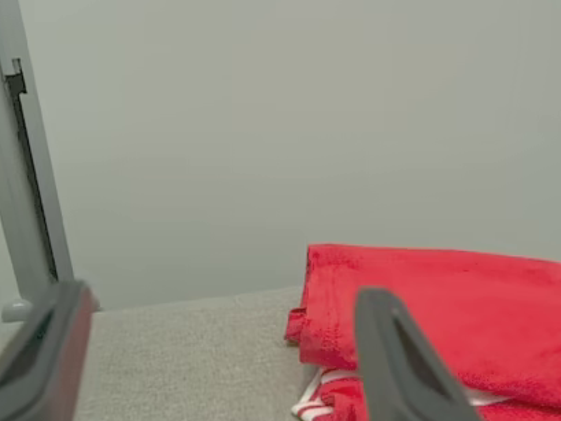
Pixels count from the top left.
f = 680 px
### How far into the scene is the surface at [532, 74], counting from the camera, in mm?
716 millimetres.

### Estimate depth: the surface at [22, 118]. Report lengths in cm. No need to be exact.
68 centimetres.

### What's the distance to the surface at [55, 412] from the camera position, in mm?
82 millimetres.

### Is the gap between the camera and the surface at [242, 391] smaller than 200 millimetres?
No.

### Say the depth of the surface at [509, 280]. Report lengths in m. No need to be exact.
0.39 metres.

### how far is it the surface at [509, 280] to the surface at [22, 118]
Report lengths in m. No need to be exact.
0.51 metres.

